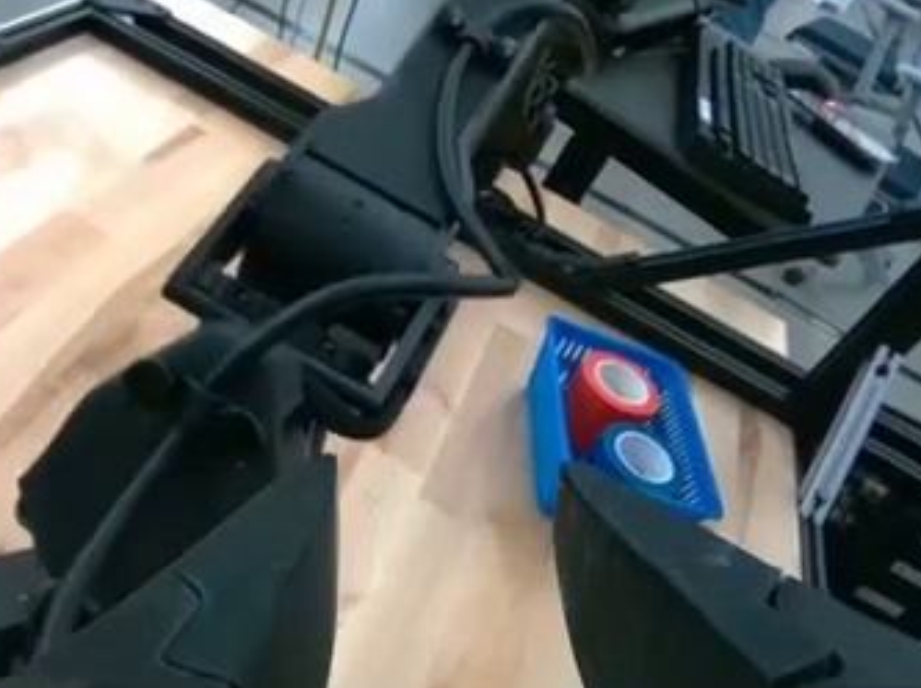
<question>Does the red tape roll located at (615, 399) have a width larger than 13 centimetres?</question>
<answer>No.</answer>
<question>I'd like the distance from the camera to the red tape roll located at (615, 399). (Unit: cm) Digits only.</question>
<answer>67.9</answer>
